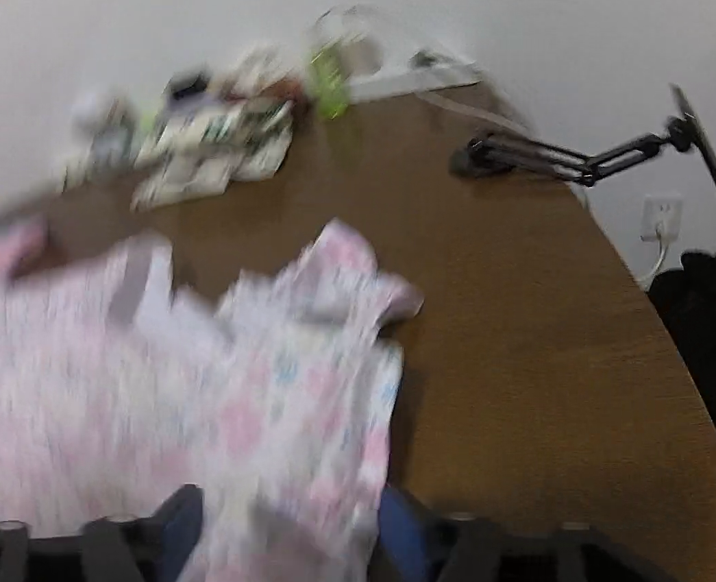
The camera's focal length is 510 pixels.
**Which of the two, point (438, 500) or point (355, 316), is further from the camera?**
point (355, 316)

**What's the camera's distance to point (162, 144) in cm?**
50.9

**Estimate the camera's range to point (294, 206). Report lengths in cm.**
44.1

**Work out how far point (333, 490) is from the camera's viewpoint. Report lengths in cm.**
19.5

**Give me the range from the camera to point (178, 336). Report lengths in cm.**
30.8

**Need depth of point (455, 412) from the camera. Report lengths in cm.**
23.9

